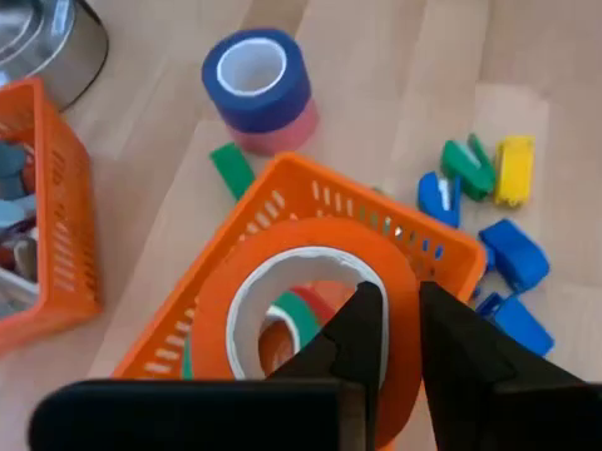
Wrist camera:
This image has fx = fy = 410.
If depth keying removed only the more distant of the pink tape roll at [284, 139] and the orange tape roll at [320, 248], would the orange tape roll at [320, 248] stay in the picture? Yes.
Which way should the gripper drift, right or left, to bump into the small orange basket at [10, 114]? Left.
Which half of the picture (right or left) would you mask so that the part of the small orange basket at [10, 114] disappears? Left.
